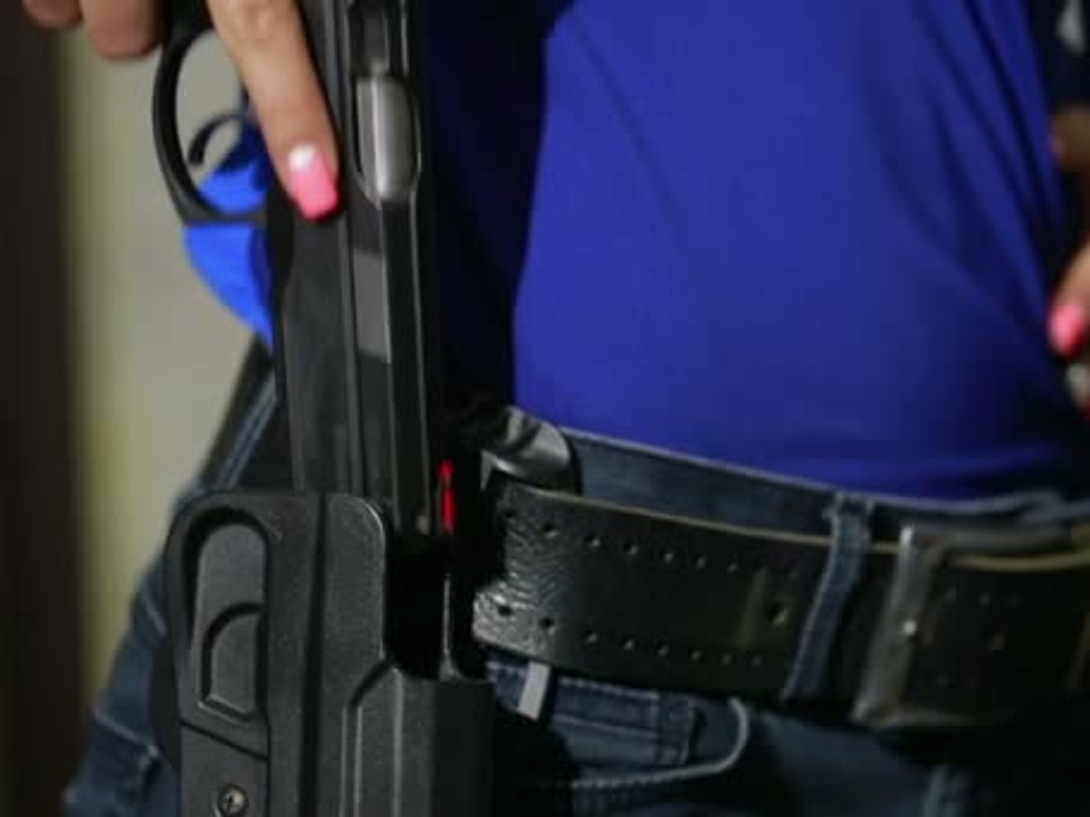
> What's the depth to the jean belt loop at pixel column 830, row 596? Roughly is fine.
The depth is 75 cm.
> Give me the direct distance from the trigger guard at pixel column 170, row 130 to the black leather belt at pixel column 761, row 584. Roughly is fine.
Close to 19 cm.
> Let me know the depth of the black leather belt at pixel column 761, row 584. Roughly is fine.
Maybe 74 cm.
